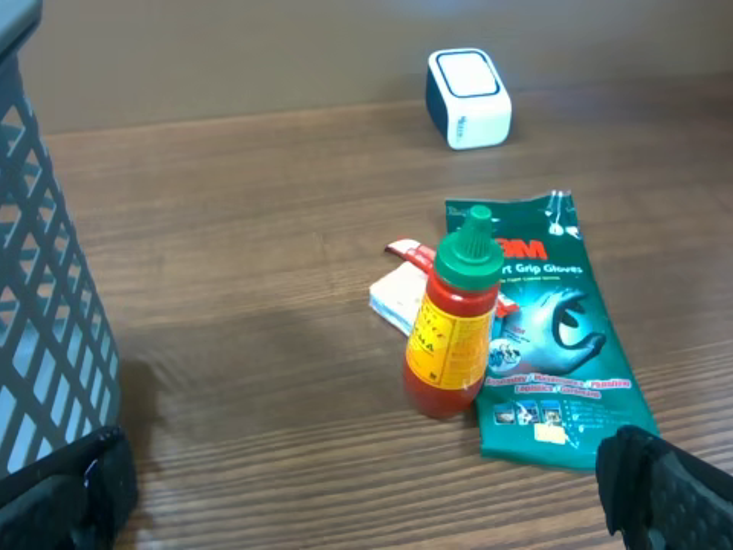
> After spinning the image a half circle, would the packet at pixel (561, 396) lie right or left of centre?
Left
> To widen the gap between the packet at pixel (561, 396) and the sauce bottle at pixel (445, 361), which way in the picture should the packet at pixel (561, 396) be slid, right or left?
Right
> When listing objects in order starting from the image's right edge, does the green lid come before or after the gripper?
Before
